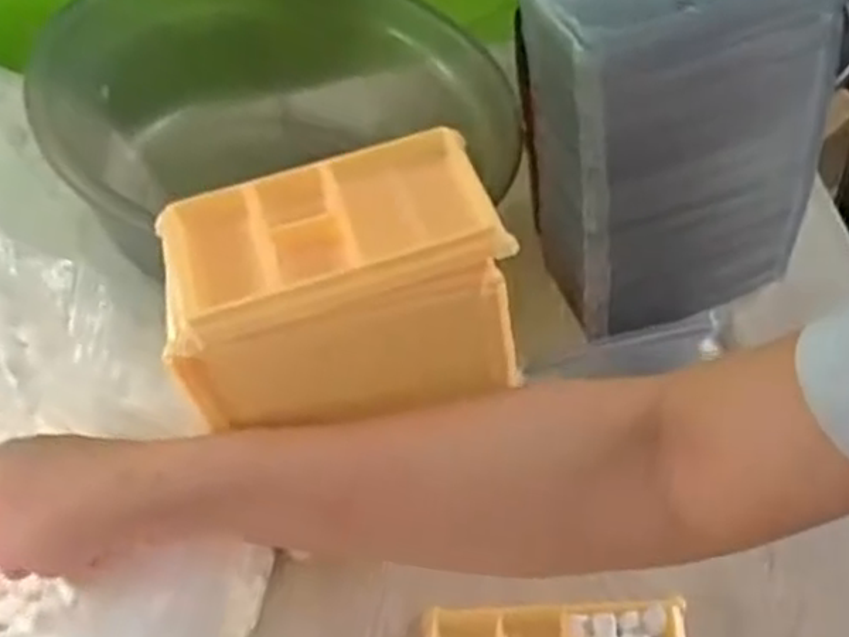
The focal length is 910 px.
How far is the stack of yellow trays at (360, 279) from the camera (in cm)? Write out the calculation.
Edge pixels: (161, 248), (519, 248)
True size ~ 15.5 cm
Size in pixels = 519 - 161 = 358 px
Depth = focal length * true size / size in pixels = 910 * 15.5 / 358 = 39.4 cm
